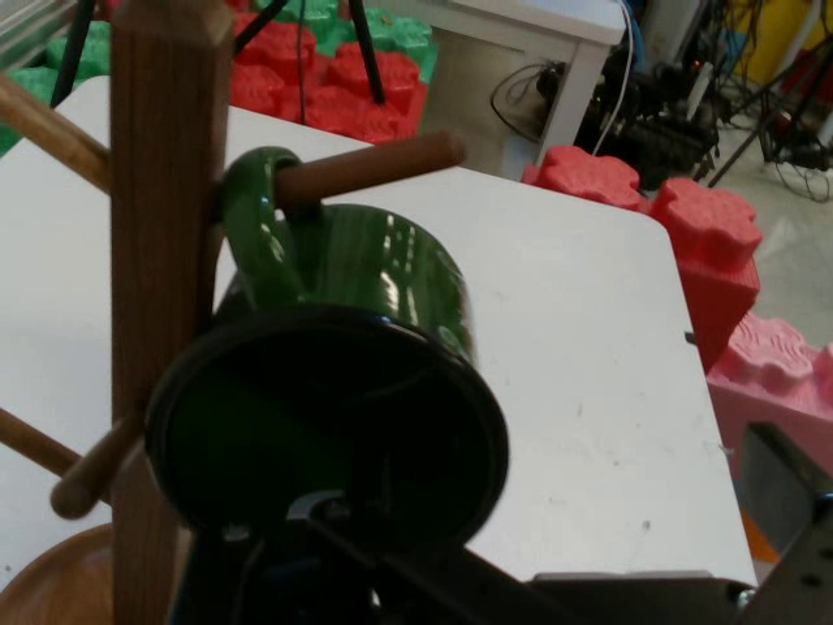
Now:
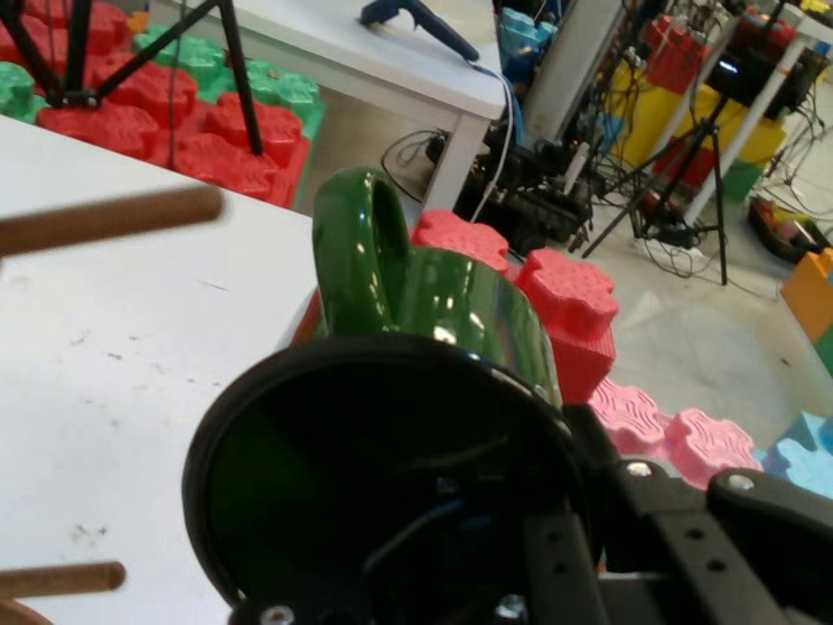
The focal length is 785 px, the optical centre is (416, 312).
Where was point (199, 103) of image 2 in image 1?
[318, 56]
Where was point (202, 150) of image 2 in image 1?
[327, 103]
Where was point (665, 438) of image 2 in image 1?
[814, 372]
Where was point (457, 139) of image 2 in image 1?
[575, 70]
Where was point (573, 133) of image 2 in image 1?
[694, 53]
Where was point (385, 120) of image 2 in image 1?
[493, 57]
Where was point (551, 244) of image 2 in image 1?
[674, 174]
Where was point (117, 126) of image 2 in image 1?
[248, 87]
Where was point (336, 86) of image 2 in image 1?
[449, 26]
